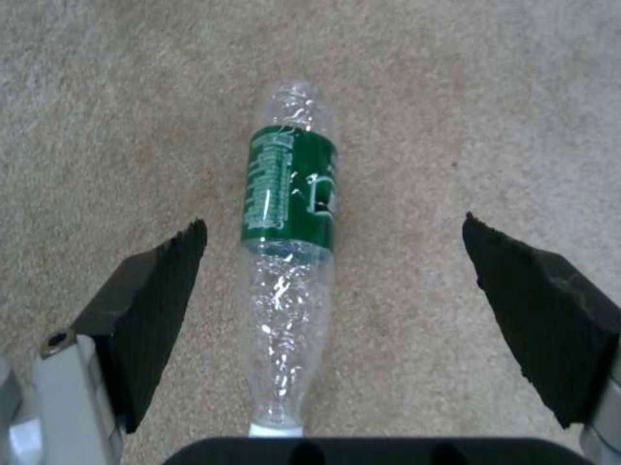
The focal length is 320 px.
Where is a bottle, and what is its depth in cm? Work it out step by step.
Position in the image: (288, 258)
Edge pixels: (240, 257), (333, 261)
Size in pixels = √((333 − 240)² + (261 − 257)²) = 93 px
Real size ≈ 5.7 cm
Depth = focal length × real size / size in pixels = 320 × 5.7 / 93 = 19.6 cm
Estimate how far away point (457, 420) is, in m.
0.221
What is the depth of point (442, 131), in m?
0.276
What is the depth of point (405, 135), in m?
0.269
